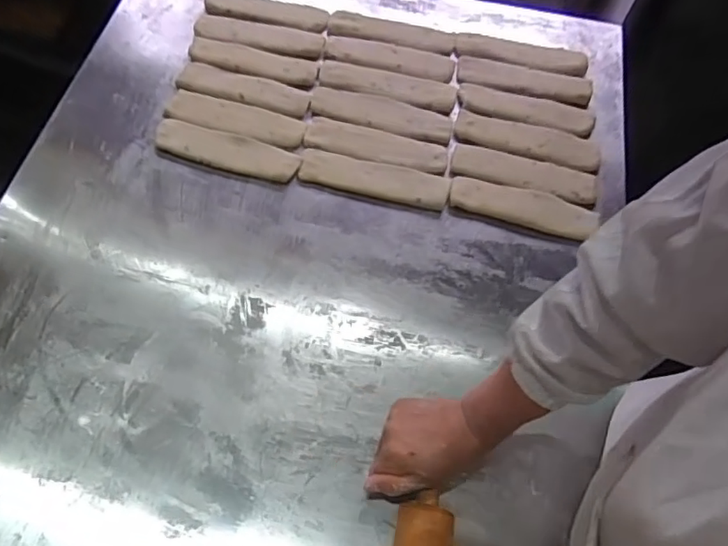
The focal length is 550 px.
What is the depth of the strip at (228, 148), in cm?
76.0
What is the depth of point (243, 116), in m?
0.780
